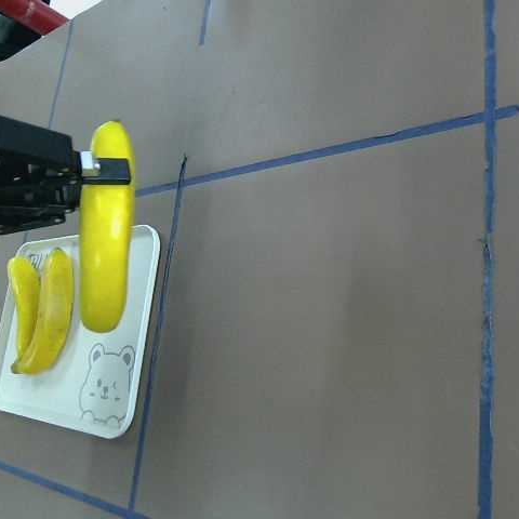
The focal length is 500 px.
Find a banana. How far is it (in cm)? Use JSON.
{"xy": [55, 310], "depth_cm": 70.9}
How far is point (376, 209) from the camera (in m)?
0.470
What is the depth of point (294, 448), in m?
0.463
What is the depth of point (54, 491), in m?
0.655
